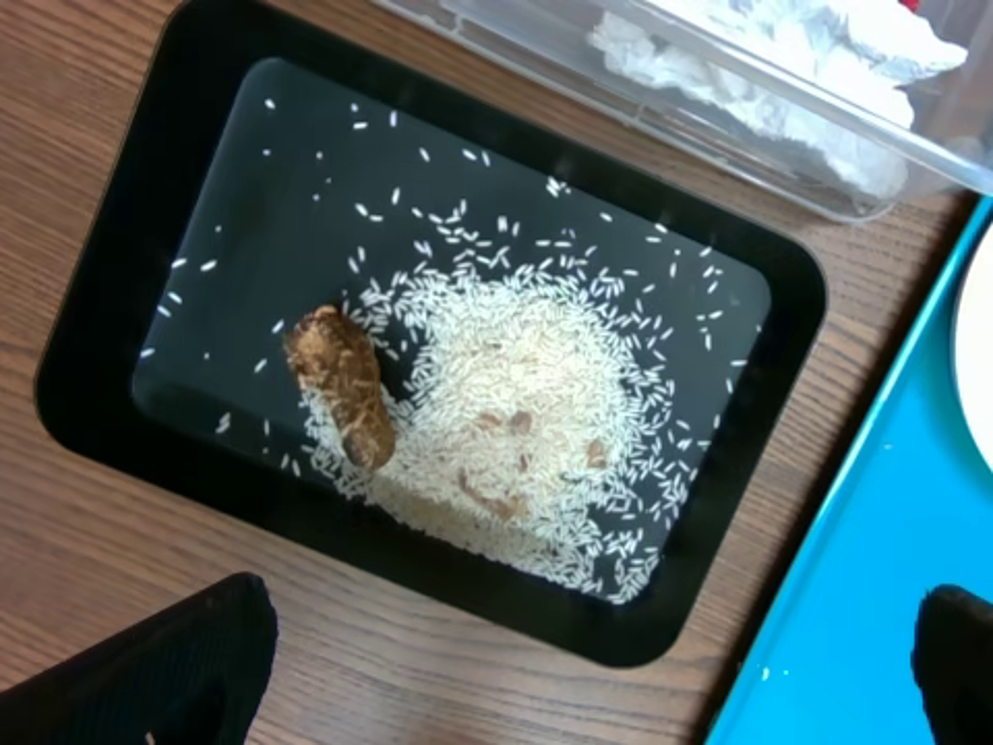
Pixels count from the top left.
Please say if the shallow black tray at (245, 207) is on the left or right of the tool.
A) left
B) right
A) left
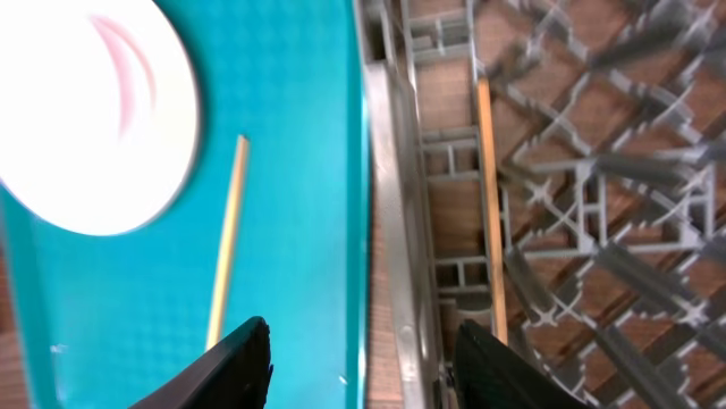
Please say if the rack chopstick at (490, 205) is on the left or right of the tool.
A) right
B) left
A) right
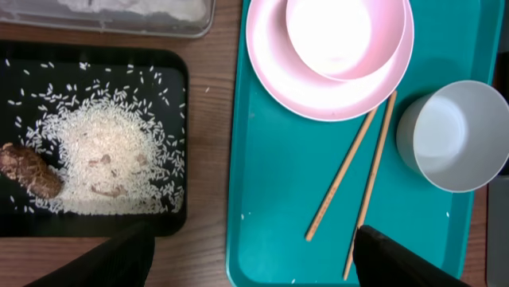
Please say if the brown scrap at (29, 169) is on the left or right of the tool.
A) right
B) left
B) left
